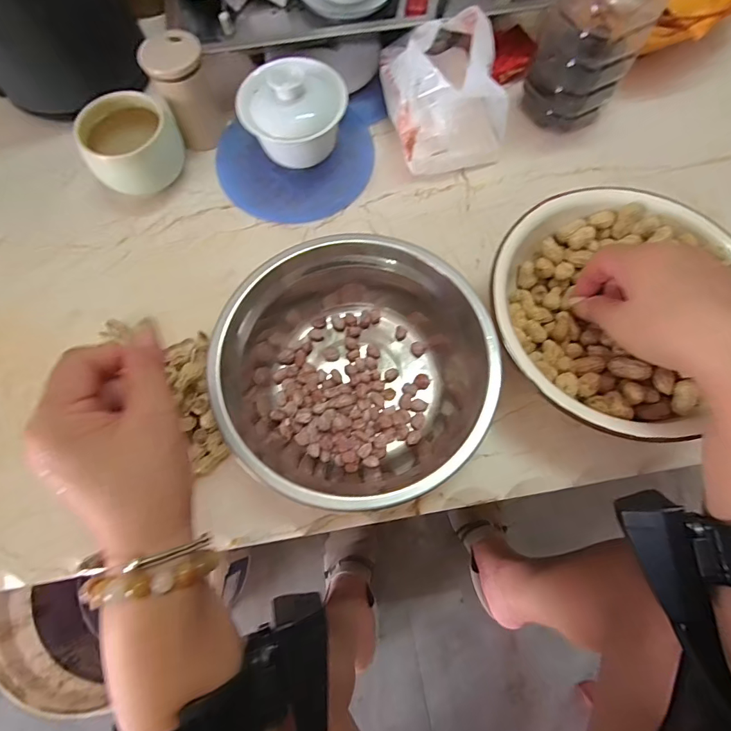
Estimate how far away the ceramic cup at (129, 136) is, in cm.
39.3
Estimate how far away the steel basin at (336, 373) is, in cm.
31.4
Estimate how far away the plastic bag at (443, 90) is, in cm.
40.3
